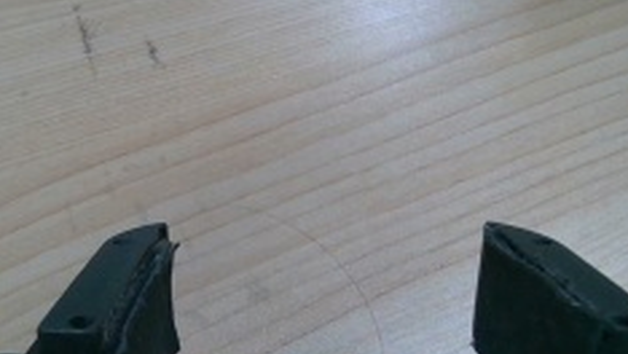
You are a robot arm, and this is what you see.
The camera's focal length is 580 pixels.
Operator: What's the z-distance of pixel (242, 240) from the camera? Answer in m.
Robot: 0.155 metres
Operator: Seen from the camera, which is farther off, pixel (457, 272) or pixel (567, 282)?
Robot: Pixel (457, 272)
Operator: Work out whether pixel (618, 170) or pixel (532, 285) is the more distant one.
Robot: Pixel (618, 170)
Operator: Answer this for the image: pixel (352, 41) closer to the camera than pixel (267, 264)? Yes or no?
Robot: No
Operator: How long would a straight line from pixel (618, 170) to pixel (567, 282) be? Answer in m.
Robot: 0.106 metres
Operator: how far apart pixel (457, 272) and pixel (352, 41)
Answer in m.
Robot: 0.093 metres
